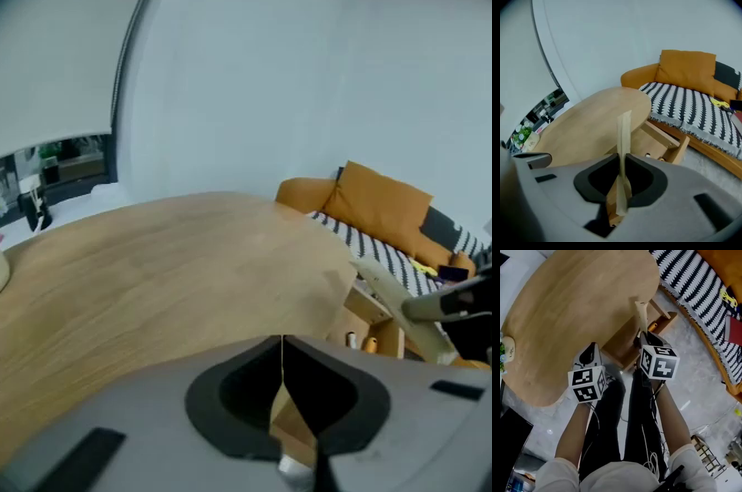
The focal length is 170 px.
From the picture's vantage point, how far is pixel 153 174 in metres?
0.505

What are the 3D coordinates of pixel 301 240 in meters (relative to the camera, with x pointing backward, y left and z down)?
(-0.380, -0.132, -0.012)

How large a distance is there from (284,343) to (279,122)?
0.956 m

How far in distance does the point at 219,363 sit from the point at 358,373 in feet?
0.203

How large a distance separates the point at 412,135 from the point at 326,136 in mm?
544

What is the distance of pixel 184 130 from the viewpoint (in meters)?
0.491

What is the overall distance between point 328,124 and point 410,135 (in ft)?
1.727

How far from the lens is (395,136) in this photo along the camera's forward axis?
63.8 centimetres

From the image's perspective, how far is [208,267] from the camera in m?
0.264

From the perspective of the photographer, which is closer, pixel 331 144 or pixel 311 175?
pixel 331 144

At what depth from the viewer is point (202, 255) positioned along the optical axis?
28.6 centimetres

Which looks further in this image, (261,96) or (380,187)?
(380,187)

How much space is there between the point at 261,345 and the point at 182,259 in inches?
8.58

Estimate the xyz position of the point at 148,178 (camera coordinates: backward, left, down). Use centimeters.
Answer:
(-50.1, 32.1, -21.4)

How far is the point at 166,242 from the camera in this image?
30.2 centimetres

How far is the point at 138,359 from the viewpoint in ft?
0.455

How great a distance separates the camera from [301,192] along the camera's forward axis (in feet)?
1.914

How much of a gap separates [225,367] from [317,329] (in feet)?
0.560

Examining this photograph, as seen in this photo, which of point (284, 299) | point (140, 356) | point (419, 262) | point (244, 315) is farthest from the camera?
point (419, 262)

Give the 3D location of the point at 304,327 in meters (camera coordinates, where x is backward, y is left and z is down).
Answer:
(-0.192, -0.074, 0.106)

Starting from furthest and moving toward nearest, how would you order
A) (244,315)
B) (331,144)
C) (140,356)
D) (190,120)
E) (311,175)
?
(311,175) > (331,144) > (190,120) > (244,315) > (140,356)

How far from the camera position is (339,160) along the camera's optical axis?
36.30 inches

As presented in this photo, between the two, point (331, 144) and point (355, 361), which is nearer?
point (355, 361)
